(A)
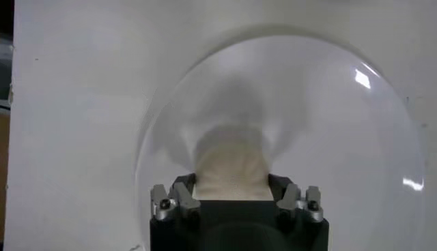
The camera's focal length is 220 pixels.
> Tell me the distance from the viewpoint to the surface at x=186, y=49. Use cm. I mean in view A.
24.1 cm.
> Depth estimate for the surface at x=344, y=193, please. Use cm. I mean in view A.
25.8 cm.
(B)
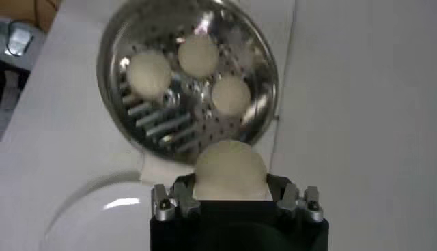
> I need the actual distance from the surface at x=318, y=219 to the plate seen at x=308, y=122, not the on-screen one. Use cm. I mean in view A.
12.5 cm.
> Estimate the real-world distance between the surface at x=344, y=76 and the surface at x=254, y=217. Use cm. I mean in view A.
17.9 cm.
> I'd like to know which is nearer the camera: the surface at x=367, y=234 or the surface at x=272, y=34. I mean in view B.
The surface at x=367, y=234.
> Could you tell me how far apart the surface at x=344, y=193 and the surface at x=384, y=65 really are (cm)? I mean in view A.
16.1 cm.
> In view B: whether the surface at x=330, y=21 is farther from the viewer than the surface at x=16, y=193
Yes.
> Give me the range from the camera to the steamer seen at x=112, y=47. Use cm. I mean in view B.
34.3 cm.
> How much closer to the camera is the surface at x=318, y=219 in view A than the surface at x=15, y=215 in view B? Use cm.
27.6 cm.
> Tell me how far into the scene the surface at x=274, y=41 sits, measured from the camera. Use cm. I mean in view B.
68.0 cm.
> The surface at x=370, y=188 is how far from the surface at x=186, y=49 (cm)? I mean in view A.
26.4 cm.
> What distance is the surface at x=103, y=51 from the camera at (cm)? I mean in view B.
32.7 cm.
